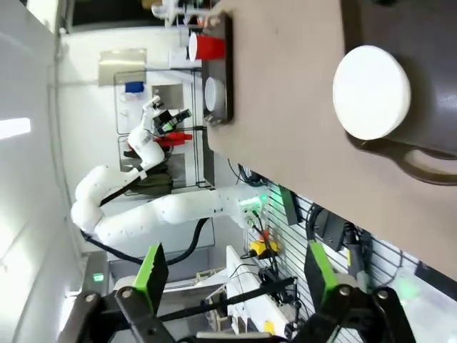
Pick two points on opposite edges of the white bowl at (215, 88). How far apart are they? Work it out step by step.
Real size: about 10.4 cm
Edge pixels: (214, 78), (214, 110)
Size in the image = 110 - 78 = 32 px
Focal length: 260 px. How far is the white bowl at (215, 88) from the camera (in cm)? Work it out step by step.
Distance from the camera = focal length * real size / size in the image = 260 * 10.4 / 32 = 84.5 cm
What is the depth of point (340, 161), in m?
0.398
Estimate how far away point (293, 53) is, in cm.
47.4
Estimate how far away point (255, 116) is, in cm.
67.6
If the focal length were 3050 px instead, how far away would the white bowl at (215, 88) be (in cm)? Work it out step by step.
Distance from the camera = focal length * real size / size in the image = 3050 * 10.4 / 32 = 991.2 cm
